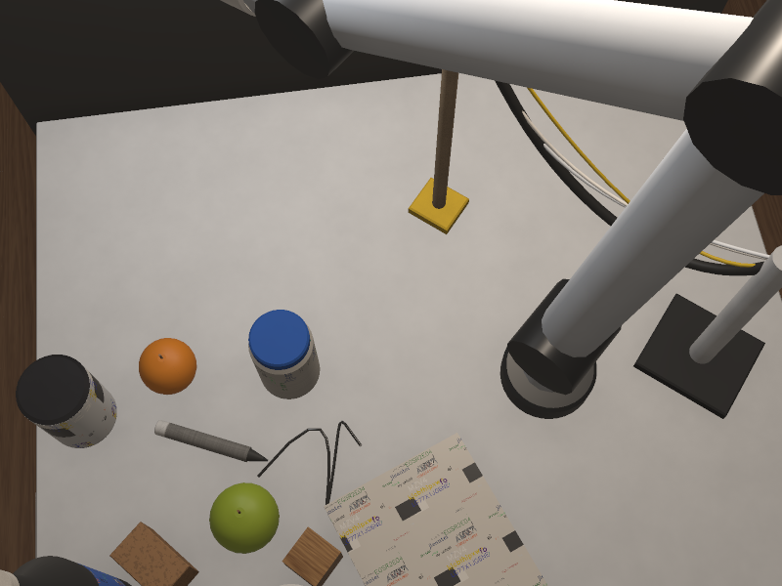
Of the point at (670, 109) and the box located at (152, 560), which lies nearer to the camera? the point at (670, 109)
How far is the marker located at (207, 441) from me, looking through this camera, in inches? 40.6 inches
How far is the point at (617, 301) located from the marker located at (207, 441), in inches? 19.4 inches
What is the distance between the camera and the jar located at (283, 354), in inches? 37.9 inches
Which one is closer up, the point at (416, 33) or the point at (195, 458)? the point at (416, 33)
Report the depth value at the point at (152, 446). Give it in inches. 41.2 inches
